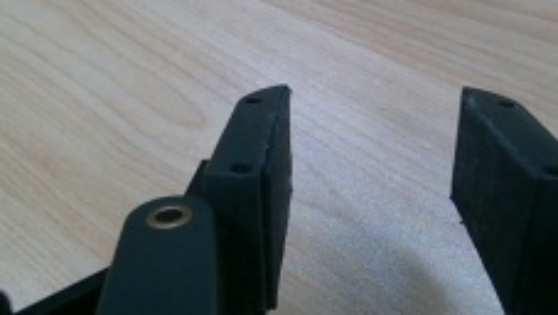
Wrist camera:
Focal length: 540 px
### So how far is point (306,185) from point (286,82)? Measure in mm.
34 mm

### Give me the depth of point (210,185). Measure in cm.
7.5 cm

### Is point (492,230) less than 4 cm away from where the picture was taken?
No

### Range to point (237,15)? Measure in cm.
17.0 cm

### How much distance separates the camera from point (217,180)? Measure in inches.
2.9 in

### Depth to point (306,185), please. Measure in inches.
5.4 in

